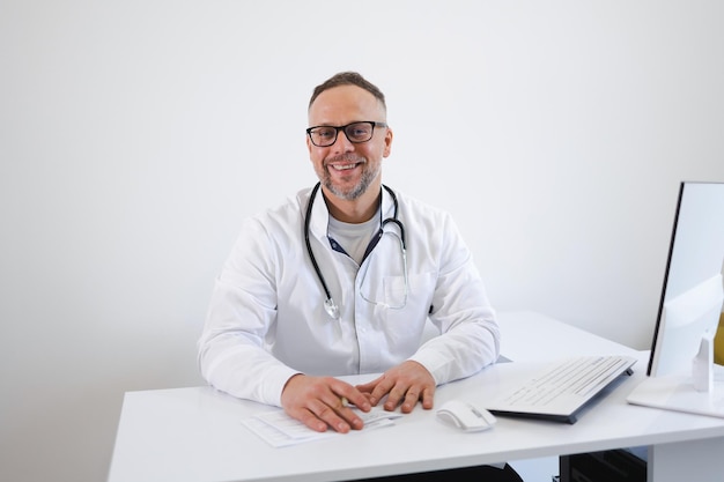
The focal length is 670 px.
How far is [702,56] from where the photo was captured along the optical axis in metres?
3.09

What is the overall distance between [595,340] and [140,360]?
1643 mm

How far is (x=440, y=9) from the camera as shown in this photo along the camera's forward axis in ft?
8.96

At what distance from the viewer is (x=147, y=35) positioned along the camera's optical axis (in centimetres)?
240

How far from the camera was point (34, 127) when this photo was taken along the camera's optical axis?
232cm

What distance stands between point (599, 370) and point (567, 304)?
5.12ft

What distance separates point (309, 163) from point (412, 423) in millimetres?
1541

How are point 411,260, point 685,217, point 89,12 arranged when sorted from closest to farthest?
point 685,217 < point 411,260 < point 89,12

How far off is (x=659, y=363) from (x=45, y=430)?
2063 mm

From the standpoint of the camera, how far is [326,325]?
184cm

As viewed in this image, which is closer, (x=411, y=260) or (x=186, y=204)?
(x=411, y=260)

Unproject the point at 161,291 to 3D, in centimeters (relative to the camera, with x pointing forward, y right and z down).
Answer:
(247, -74, 19)

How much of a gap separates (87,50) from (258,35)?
605 mm

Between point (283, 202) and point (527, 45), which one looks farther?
point (527, 45)

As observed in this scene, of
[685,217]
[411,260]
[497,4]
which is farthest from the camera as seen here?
[497,4]

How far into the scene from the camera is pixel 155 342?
97.6 inches

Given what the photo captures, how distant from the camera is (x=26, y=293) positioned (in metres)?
2.34

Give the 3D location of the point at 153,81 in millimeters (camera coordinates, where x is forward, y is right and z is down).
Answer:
(2414, -749, -573)

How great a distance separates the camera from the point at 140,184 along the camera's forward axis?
95.6 inches

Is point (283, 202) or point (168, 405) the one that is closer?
point (168, 405)

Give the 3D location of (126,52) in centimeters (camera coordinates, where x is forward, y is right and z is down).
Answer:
(238, -83, -67)

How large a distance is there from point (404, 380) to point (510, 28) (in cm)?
193

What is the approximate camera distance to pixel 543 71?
2.88 m
